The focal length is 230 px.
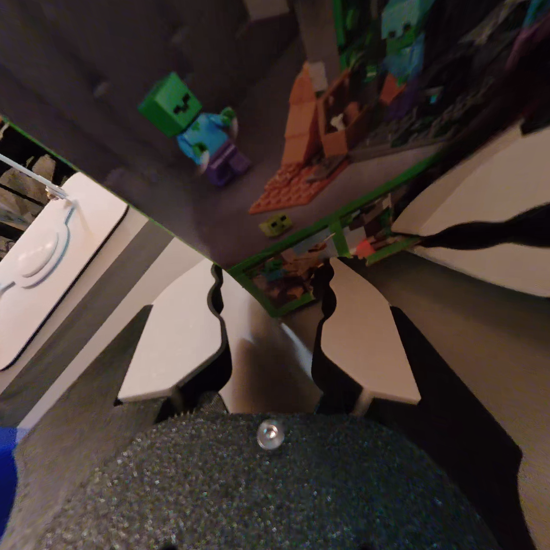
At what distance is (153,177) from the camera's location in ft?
0.211

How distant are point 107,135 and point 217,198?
32 millimetres

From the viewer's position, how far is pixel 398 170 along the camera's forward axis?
0.093 m

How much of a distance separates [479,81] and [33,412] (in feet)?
1.141

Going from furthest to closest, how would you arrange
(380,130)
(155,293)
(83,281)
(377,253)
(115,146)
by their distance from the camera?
(83,281) > (155,293) > (377,253) > (380,130) > (115,146)

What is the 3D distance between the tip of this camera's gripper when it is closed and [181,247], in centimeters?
10.4

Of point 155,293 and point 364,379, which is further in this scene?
point 155,293

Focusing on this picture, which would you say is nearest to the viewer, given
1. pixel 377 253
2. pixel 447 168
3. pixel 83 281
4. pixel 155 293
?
pixel 447 168

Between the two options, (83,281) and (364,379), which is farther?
(83,281)

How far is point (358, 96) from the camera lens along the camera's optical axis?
0.216 ft

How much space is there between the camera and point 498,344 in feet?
0.356

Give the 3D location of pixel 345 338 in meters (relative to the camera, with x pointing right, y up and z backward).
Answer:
(0.023, -0.021, -0.077)

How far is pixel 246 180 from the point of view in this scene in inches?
3.00

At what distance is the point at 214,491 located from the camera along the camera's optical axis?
41 mm

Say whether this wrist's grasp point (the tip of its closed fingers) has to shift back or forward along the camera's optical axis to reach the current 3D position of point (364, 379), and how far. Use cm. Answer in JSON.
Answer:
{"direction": "back", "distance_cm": 7.9}

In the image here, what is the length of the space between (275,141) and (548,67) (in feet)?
0.303

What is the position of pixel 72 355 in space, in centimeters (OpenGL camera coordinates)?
(-18.1, -7.2, -20.5)

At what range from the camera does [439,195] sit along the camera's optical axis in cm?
8.8

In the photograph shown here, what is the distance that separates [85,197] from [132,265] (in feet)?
0.495

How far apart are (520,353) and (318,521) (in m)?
0.123

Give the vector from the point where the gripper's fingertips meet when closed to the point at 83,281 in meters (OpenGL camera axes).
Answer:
(-0.196, -0.016, -0.094)

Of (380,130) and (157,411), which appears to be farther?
(380,130)

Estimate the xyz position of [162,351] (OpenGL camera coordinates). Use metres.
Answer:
(-0.034, -0.024, -0.071)

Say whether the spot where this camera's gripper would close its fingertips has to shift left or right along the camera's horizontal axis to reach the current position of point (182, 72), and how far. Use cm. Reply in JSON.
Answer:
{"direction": "left", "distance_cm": 1.9}

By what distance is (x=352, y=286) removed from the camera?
10.1cm

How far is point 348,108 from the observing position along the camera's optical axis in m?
0.068
